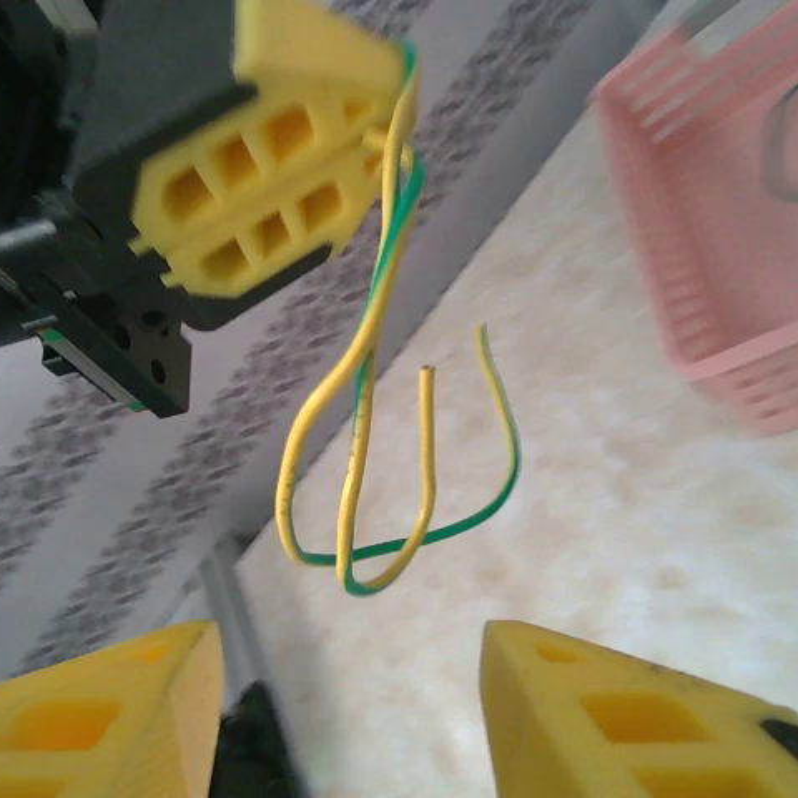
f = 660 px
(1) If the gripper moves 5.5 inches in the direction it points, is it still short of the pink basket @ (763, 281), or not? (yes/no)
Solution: Yes.
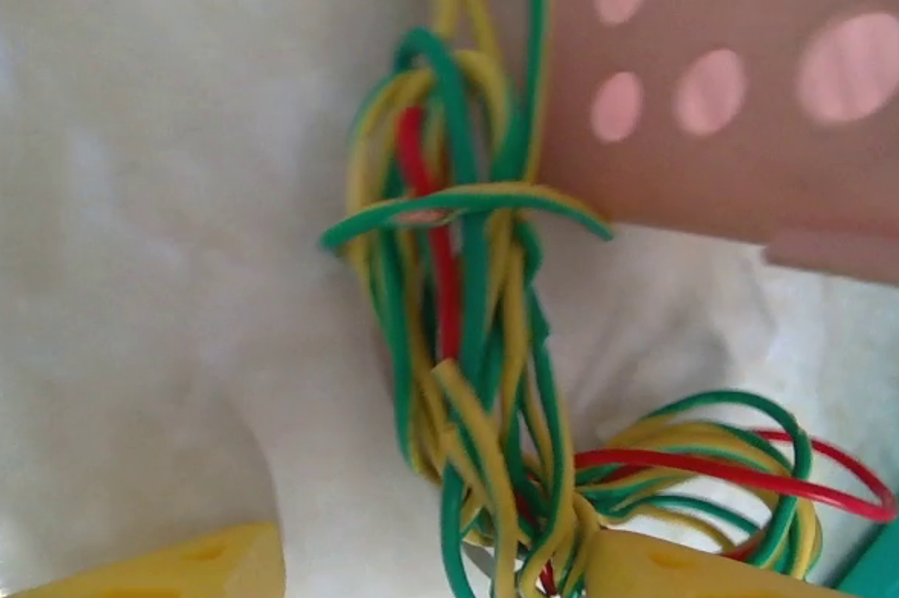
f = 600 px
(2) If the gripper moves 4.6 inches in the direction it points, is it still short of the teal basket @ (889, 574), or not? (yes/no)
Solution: No.
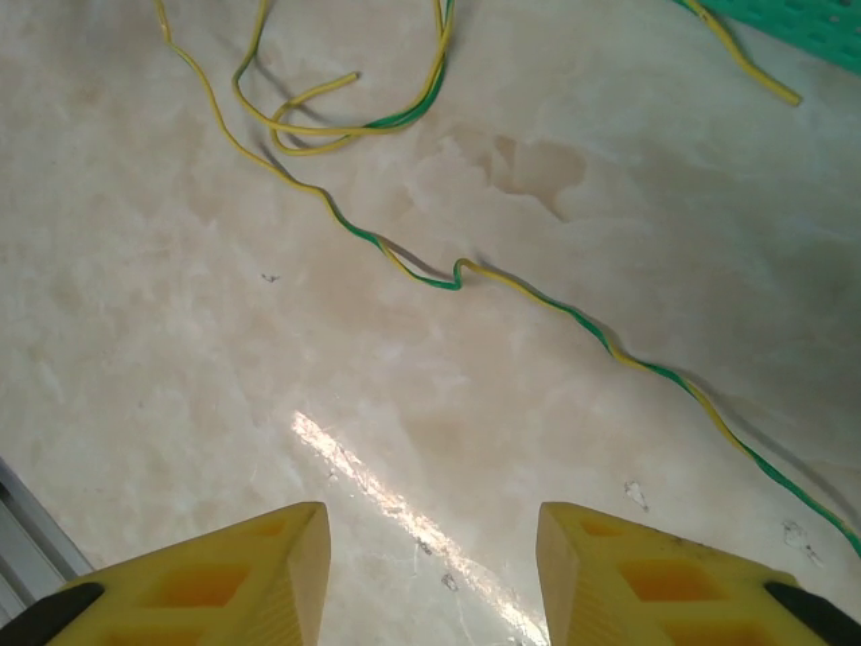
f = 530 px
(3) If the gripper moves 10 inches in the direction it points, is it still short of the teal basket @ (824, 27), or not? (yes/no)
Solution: No.
